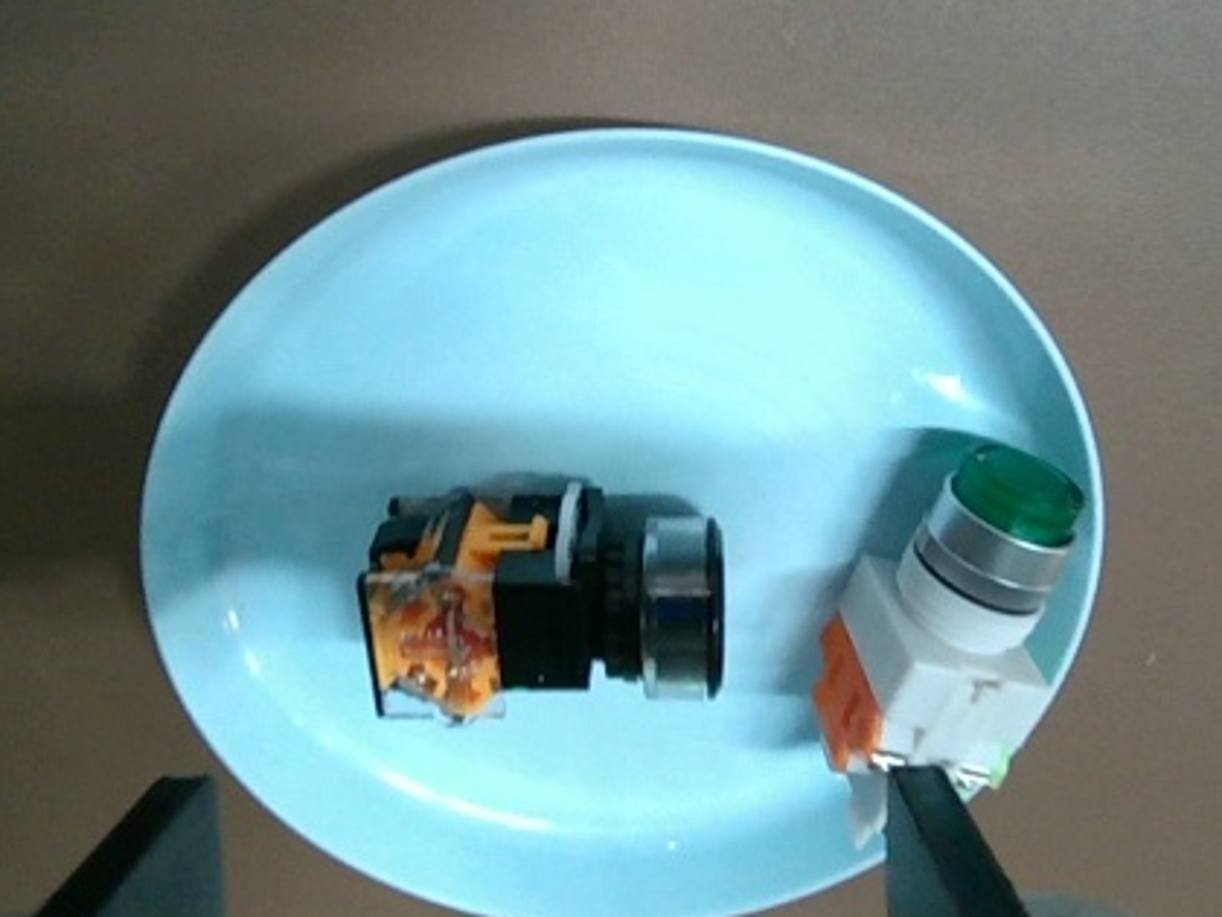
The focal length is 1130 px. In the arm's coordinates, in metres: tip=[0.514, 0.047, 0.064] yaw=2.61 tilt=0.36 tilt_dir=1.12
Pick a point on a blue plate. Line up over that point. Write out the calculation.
Blue plate: at (565, 301)
Going straight down, the gripper lands at: (566, 608)
Gap right in the image: about 0.002 m
Gap up in the image: about 0.046 m
Image right, in the arm's axes = (cos(yaw), sin(yaw)) = (cos(2.61), sin(2.61)) = (-0.862, 0.507)
Image up, in the arm's axes = (-sin(yaw), cos(yaw)) = (-0.507, -0.862)
Move = gap right * image right + gap up * image up = 0.002 * (-0.862, 0.507) + 0.046 * (-0.507, -0.862) = (-0.025, -0.039) m
Goal = tip + move = (0.514, 0.047) + (-0.025, -0.039) = (0.489, 0.008) m
Distance to move = sqrt((-0.025)^2 + (-0.039)^2) = 0.046 m
Already lined up (within 0.02 m)? 0.046 >= 0.02, so no
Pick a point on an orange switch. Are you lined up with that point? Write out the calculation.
Orange switch: at (545, 606)
Going straight down, the gripper lands at: (566, 608)
Gap right in the image: about -0.004 m
Gap up in the image: about 0.000 m
Image right, in the arm's axes = (cos(yaw), sin(yaw)) = (cos(2.61), sin(2.61)) = (-0.862, 0.507)
Image up, in the arm's axes = (-sin(yaw), cos(yaw)) = (-0.507, -0.862)
Move = gap right * image right + gap up * image up = -0.004 * (-0.862, 0.507) + 0.000 * (-0.507, -0.862) = (0.003, -0.002) m
Goal = tip + move = (0.514, 0.047) + (0.003, -0.002) = (0.517, 0.045) m
Distance to move = sqrt(0.003^2 + (-0.002)^2) = 0.004 m
Lined up (within 0.02 m)? 0.004 < 0.02, so yes
